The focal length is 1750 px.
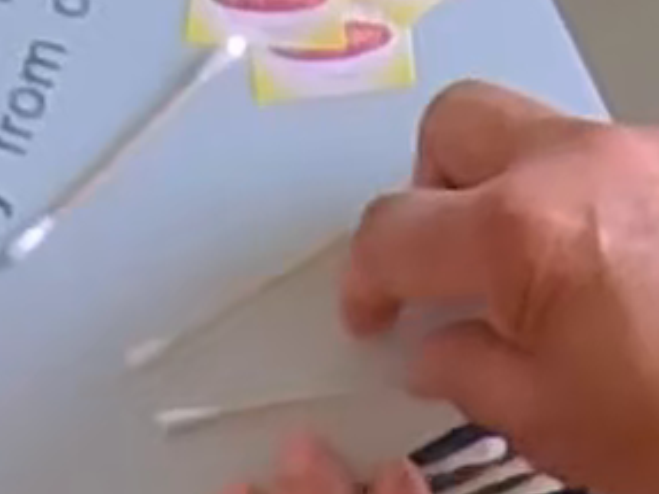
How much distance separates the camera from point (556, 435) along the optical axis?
0.348 meters

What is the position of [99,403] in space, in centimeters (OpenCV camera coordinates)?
(-5.2, 3.6, 42.1)

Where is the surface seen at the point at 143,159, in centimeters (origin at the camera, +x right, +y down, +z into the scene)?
(-4.4, -2.1, 43.3)

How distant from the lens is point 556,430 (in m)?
0.348

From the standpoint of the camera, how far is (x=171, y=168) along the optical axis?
0.431 metres

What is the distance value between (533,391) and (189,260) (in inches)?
4.35

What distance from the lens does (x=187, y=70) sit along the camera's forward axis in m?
0.435

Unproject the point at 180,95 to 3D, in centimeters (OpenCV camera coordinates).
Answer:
(-3.6, -3.7, 43.4)

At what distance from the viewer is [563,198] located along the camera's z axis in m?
0.335

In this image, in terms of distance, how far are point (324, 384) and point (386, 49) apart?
83 millimetres

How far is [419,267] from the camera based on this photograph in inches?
13.99

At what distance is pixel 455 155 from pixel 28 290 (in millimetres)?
114

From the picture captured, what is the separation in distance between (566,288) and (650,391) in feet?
0.083

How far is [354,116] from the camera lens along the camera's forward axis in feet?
1.404

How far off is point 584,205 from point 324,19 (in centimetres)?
11.9

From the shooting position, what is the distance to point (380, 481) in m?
0.398

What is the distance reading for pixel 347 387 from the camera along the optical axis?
41.4 cm
